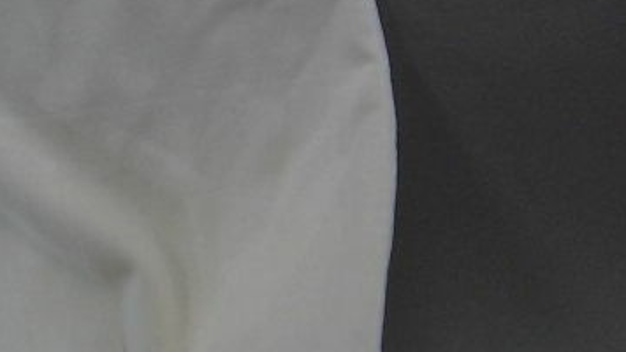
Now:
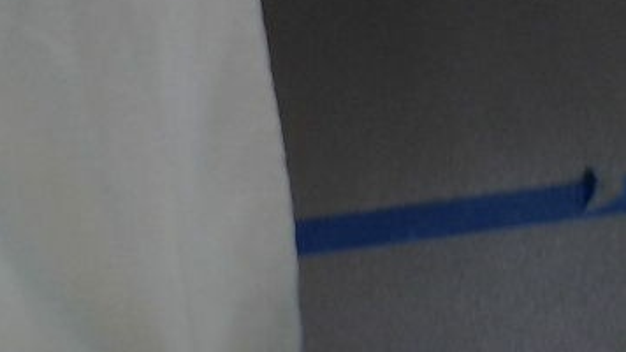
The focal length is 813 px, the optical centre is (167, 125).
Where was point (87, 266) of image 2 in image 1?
out of view
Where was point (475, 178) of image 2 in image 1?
out of view
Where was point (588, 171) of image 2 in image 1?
out of view
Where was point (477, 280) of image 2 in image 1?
out of view
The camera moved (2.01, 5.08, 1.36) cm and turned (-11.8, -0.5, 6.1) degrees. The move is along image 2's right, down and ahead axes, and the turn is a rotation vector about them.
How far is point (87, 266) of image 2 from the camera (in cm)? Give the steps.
Match in image 1: out of view, so can't triangulate
Depth by eye ≈ 19.9 cm
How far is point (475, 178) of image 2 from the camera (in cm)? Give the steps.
Match in image 1: out of view, so can't triangulate
Depth by eye ≈ 19.9 cm
